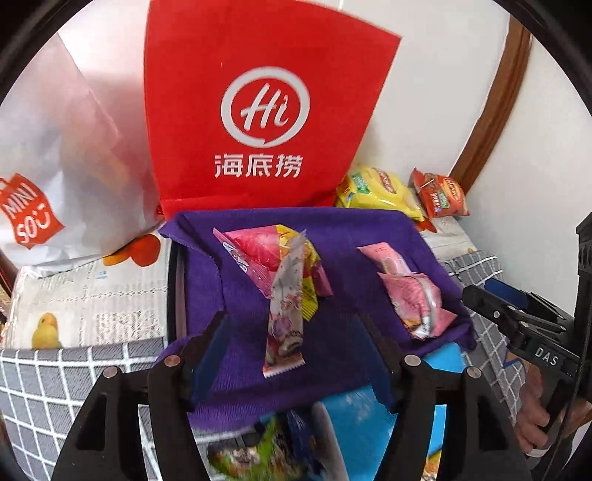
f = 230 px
Please tell me the depth of the purple cloth located at column 332, row 239 as seen from the camera.
295 millimeters
Camera-to-red paper bag located at column 259, row 110 range?
177 millimeters
Depth estimate for the spot at column 409, row 291, please.
222 millimeters
How far is the spot at column 382, row 362 from me, looking through this camera?
74 millimeters
In terms of distance from the camera, by what margin does the spot at column 260, row 109 exceed the spot at column 217, row 91?
27 millimeters
What distance is the spot at column 176, row 169 from the camera at?
199 millimeters
Determine the distance from the purple cloth located at column 332, row 239 to the spot at column 176, row 169.
208 millimeters
